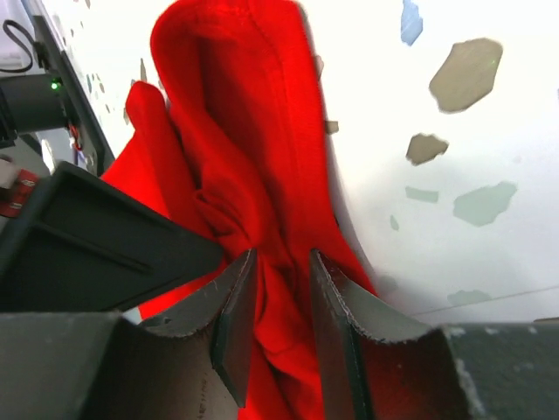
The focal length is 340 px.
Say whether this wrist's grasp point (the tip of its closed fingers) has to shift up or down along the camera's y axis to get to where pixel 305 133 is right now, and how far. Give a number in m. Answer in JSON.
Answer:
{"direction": "up", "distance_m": 0.047}

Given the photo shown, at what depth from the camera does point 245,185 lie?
0.147 meters

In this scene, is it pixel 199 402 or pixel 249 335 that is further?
pixel 249 335

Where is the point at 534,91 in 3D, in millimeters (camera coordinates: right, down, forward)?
(54, -27, 74)

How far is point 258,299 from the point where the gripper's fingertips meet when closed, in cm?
2.5

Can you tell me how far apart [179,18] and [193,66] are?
0.81 inches

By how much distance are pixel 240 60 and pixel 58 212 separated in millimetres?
91

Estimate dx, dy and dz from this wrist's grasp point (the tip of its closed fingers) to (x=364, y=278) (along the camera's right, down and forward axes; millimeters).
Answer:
(30, 6, -22)

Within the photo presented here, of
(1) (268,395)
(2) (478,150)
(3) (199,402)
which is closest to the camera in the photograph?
(3) (199,402)

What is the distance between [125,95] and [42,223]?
19.0 centimetres

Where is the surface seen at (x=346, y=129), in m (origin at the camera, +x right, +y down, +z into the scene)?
(0.020, -0.029, 0.117)

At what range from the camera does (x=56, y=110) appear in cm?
38.9

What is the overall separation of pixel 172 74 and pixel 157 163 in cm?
6.2

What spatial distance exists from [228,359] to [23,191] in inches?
4.19

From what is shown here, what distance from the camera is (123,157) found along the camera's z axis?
0.246 meters

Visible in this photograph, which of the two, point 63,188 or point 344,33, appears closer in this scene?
point 344,33

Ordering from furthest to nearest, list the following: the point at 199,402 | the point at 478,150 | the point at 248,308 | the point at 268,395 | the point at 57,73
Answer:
the point at 57,73, the point at 268,395, the point at 248,308, the point at 478,150, the point at 199,402

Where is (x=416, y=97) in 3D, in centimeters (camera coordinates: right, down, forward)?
(3.6, -3.2, 9.4)

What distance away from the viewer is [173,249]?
0.502 ft

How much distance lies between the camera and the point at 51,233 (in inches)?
4.82

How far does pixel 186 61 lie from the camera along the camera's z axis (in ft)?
0.465

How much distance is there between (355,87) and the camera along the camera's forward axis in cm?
10.8

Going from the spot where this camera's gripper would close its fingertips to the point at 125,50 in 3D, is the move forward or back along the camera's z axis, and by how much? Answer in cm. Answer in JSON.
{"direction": "forward", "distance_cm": 9.8}

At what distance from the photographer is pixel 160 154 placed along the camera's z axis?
0.620 feet

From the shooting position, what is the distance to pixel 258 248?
0.502ft

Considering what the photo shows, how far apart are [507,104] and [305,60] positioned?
0.064 meters

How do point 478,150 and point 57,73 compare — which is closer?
point 478,150
